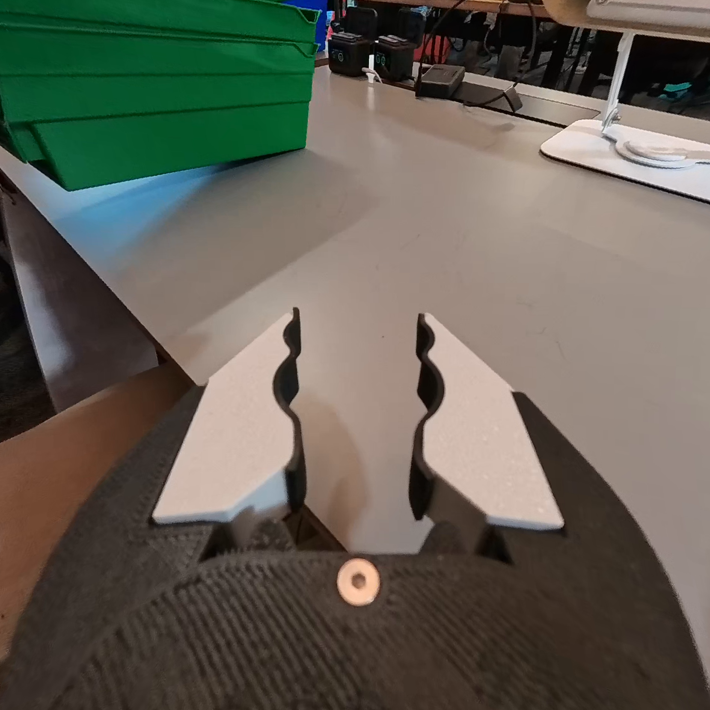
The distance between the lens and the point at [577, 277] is 27 cm.
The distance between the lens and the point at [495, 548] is 6 cm.
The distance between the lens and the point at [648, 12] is 28 cm.
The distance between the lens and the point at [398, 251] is 29 cm.
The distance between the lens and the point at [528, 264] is 28 cm.
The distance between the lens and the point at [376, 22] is 61 cm.
